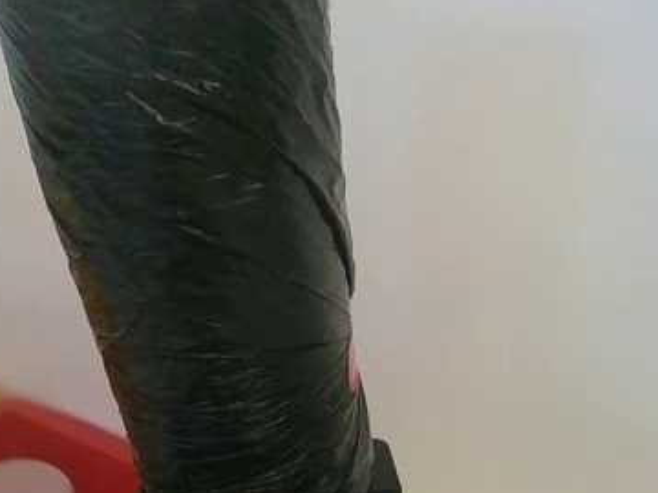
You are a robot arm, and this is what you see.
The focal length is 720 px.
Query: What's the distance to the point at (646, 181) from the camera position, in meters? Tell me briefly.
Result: The estimated depth of the point at (646, 181) from the camera is 0.260 m.
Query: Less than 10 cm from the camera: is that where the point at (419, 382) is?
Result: no
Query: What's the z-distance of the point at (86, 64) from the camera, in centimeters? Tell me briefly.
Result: The point at (86, 64) has a depth from the camera of 9.0 cm.
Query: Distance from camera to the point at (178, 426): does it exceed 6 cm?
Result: yes
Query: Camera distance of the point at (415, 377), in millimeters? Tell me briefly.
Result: Looking through the camera, the point at (415, 377) is about 315 mm away.
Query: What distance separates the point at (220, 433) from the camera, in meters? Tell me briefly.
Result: Seen from the camera, the point at (220, 433) lies at a depth of 0.117 m.
